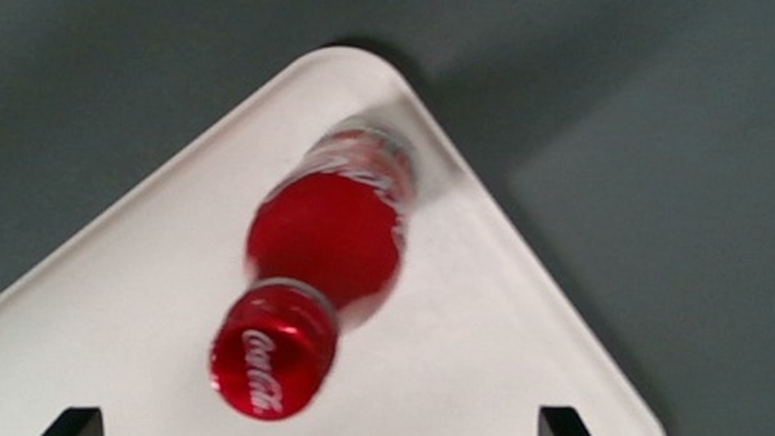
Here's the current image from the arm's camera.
> Find the true width of the red cap.
Approx. 2.8 centimeters
> What is the depth value of the red cap?
Approx. 17.8 centimeters
> From where this photo was taken, how far away is the bottle?
Approx. 21.8 centimeters
